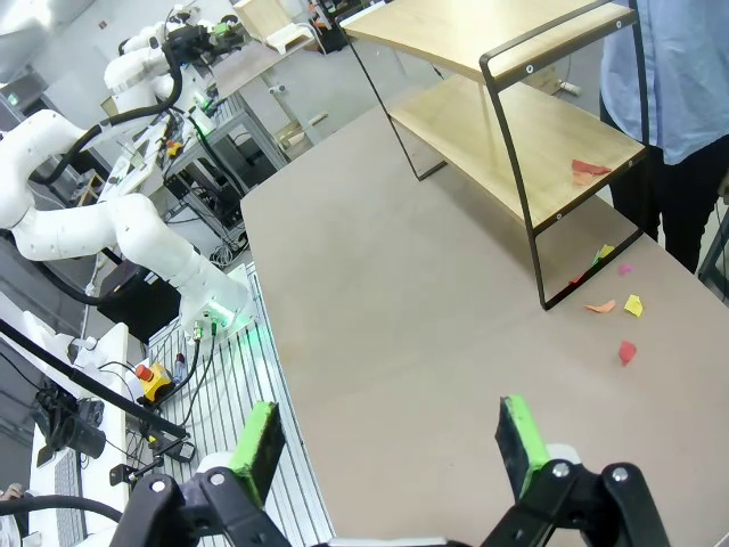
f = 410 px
i need the depth for the scraps at (x=633, y=305)
Measure in millimetres. approximately 460 mm
Is the point at (x=130, y=475) out past 500 mm from the camera? yep
Give the depth of the point at (x=355, y=143) relative to the camera. Measure in millimetres. approximately 1007 mm
Can you tell how far the point at (x=690, y=107) is from the camera? Measure in millimetres. approximately 472 mm
Would you say the point at (x=612, y=414) sits under 200 mm away from the camera? nope
Please estimate how far the point at (x=690, y=107) lies from the scraps at (x=633, y=305). Measure in millimetres. approximately 364 mm
Where along the depth axis is the point at (x=388, y=237), counting from the camera? Measure in millimetres. approximately 749 mm
